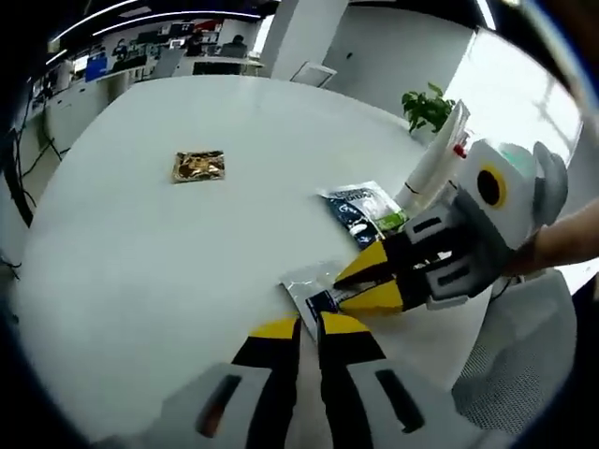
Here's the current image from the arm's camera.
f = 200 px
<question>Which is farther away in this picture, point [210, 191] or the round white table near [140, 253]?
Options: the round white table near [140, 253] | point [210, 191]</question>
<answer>point [210, 191]</answer>
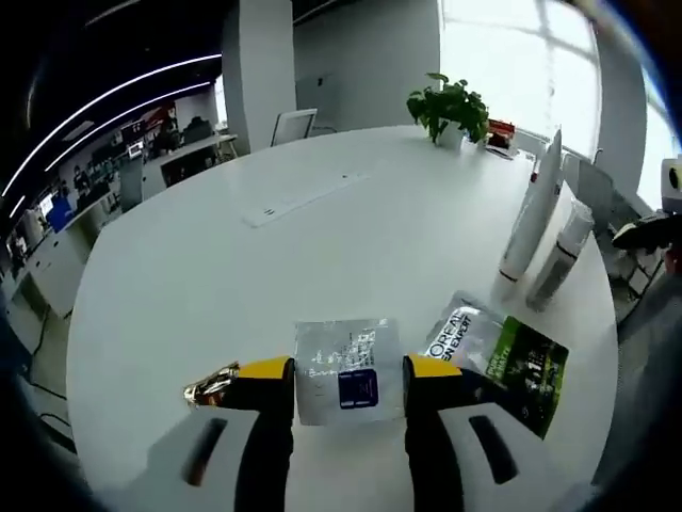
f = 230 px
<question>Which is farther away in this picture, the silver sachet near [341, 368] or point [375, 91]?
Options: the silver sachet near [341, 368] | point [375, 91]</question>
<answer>point [375, 91]</answer>
